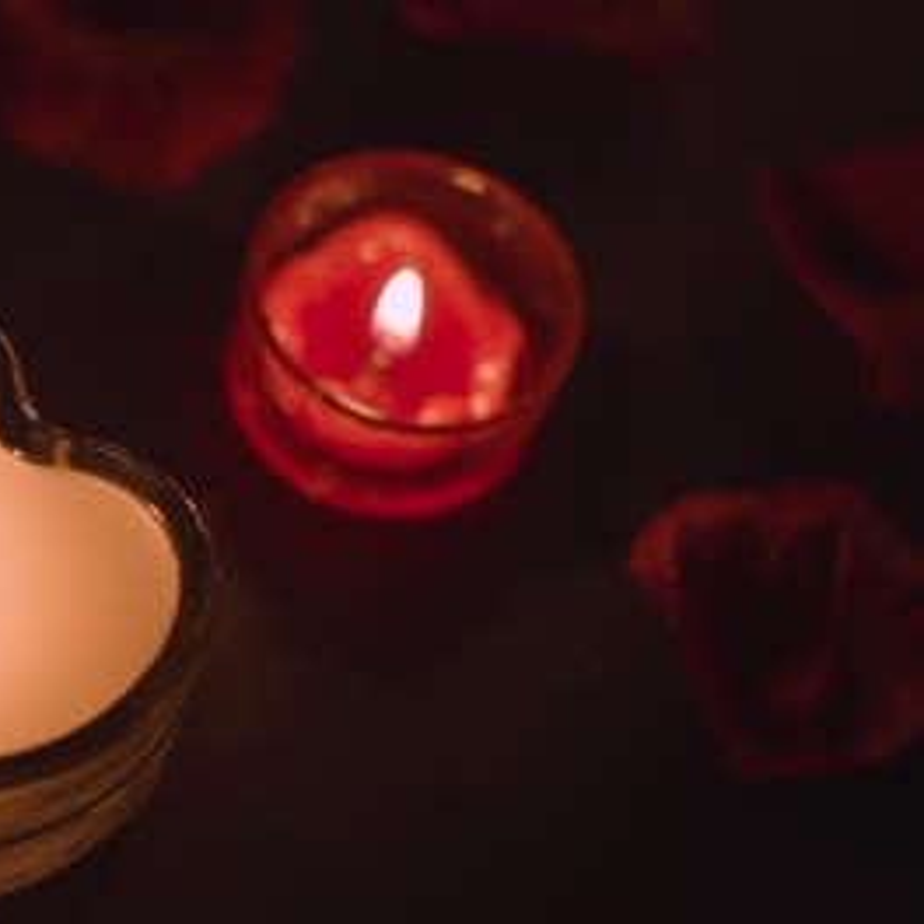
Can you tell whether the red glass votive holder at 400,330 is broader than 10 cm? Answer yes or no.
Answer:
no
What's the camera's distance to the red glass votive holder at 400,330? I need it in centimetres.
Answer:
38.7
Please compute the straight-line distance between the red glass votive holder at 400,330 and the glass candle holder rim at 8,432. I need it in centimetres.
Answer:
6.2
